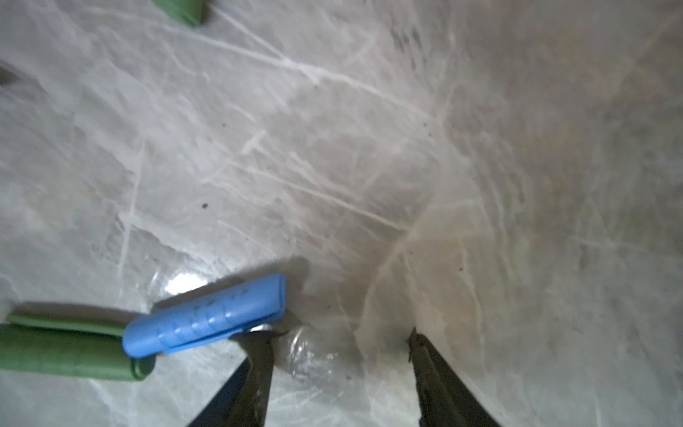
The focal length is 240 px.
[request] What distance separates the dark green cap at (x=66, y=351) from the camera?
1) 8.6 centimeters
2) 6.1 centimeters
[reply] 1)
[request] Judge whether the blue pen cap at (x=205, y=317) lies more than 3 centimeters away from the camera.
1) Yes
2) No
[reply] 1)
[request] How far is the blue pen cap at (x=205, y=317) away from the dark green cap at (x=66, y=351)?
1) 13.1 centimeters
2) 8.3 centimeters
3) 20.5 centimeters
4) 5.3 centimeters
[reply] 4)
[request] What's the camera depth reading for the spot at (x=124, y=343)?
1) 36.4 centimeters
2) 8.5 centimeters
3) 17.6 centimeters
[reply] 2)
